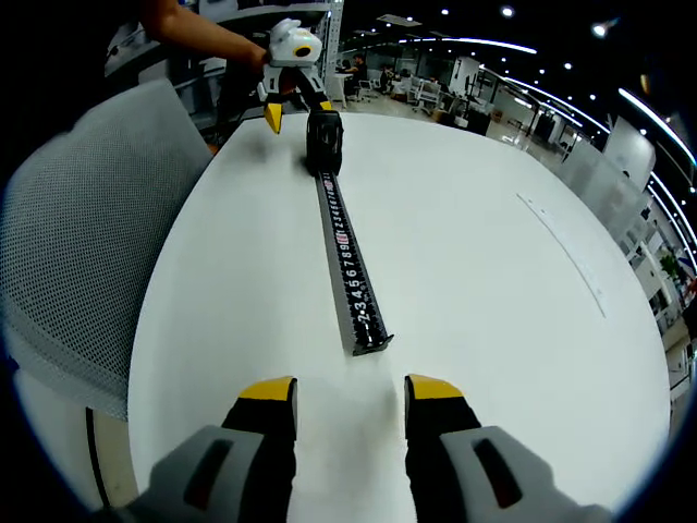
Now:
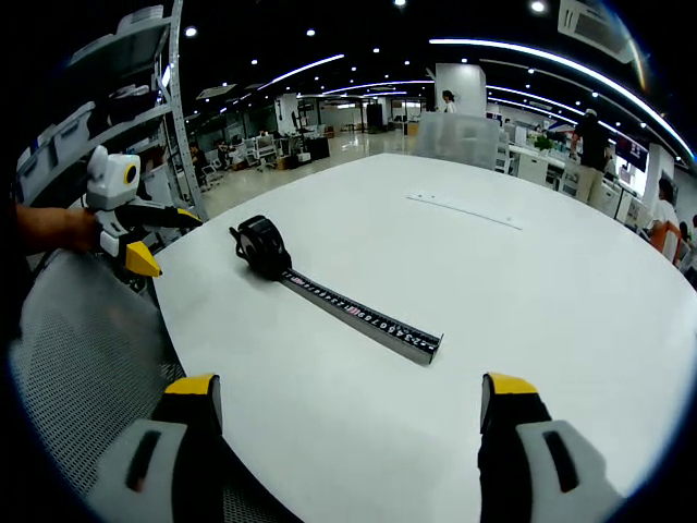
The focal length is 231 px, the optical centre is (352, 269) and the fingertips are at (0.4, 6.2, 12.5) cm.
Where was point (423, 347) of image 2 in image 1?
[361, 331]
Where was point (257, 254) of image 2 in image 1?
[312, 144]
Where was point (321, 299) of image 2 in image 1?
[329, 209]
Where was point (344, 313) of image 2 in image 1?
[332, 234]
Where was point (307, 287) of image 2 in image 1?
[330, 194]
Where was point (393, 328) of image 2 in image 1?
[357, 284]
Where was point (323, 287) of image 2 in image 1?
[344, 204]
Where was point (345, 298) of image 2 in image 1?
[349, 224]
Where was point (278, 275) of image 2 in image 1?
[316, 171]
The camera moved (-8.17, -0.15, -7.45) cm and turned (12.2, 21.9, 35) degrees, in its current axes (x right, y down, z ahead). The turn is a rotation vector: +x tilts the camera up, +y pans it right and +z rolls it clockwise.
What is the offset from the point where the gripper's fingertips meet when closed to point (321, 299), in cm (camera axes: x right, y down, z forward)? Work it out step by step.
Match in image 1: (329, 209)
Lens distortion: small
Corrected for the turn = (329, 209) rotated by (-12.2, -21.9, -35) degrees = (218, 308)
Disparity in x = 218 - 321 = -103 px
Pixels from centre = 218 - 352 = -134 px
Depth = (focal length * move right - pixels from centre * move ahead) / disparity = (231 * (-8.17) - (-134) * (-7.45)) / (-103) = (-1887.27 - 998.3) / (-103) = -2885.57 / (-103) = 28.0 cm
Right of the camera = (x - centre x) * depth / focal length = (321 - 352) * 28.0 / 231 = -3.8 cm
Down from the camera = (y - centre y) * depth / focal length = (299 - 269) * 28.0 / 231 = 3.6 cm
From the fingertips = (right, down, depth) - fingertips = (-3.8, 3.6, 28.0) - (0.4, 6.2, 12.5) = (-4.2, -2.6, 15.5) cm
Between the fingers? no
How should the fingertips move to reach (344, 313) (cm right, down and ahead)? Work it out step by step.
Match in image 1: (332, 234)
Lens distortion: small
Corrected for the turn = (332, 234) rotated by (-12.2, -21.9, -35) degrees = (237, 329)
Disparity in x = 237 - 344 = -107 px
Pixels from centre = 237 - 352 = -115 px
Depth = (focal length * move right - pixels from centre * move ahead) / disparity = (231 * (-8.17) - (-115) * (-7.45)) / (-107) = (-1887.27 - 856.75) / (-107) = -2744.02 / (-107) = 25.6 cm
Right of the camera = (x - centre x) * depth / focal length = (344 - 352) * 25.6 / 231 = -0.9 cm
Down from the camera = (y - centre y) * depth / focal length = (313 - 269) * 25.6 / 231 = 4.9 cm
From the fingertips = (right, down, depth) - fingertips = (-0.9, 4.9, 25.6) - (0.4, 6.2, 12.5) = (-1.3, -1.3, 13.1) cm
Between the fingers? no
